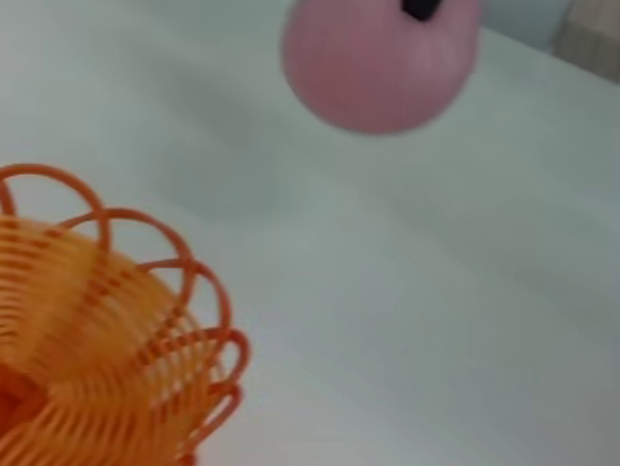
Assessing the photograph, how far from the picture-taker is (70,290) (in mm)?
325

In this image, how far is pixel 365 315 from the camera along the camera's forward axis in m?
0.419

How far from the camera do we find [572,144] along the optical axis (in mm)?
651

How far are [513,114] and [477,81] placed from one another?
4.2 centimetres

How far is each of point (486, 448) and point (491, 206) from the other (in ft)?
0.616

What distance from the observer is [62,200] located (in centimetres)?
41.1

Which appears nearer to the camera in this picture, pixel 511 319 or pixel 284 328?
pixel 284 328

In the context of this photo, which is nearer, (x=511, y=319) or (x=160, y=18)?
(x=511, y=319)

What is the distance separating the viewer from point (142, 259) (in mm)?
398

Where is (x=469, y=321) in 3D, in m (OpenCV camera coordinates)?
(0.063, 0.035, 0.442)

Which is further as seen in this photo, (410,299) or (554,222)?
(554,222)

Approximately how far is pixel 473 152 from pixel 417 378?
223 mm

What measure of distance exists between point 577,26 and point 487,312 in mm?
3122

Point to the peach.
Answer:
(376, 47)

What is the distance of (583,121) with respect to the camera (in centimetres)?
69.2

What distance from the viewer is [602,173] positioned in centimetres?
62.8

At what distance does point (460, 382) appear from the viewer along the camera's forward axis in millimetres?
404

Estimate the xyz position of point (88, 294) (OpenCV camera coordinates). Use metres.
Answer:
(-0.066, 0.018, 0.327)
